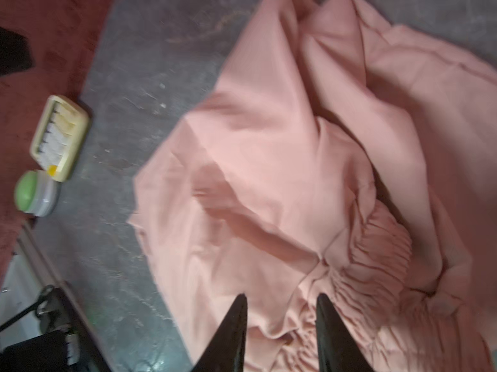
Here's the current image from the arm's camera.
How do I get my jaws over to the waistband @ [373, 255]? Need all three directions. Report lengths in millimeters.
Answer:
right 54; up 2; forward 28
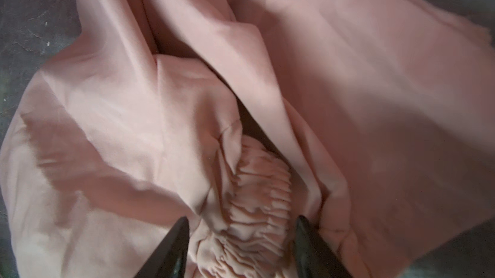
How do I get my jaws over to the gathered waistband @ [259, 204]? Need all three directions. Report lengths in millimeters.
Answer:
right 11; up 7; forward 7
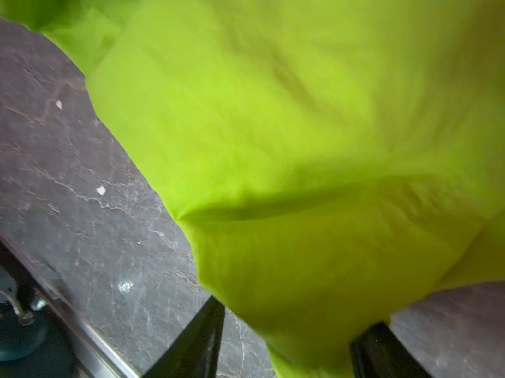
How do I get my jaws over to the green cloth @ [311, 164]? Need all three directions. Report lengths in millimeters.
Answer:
right 15; up 48; forward 37
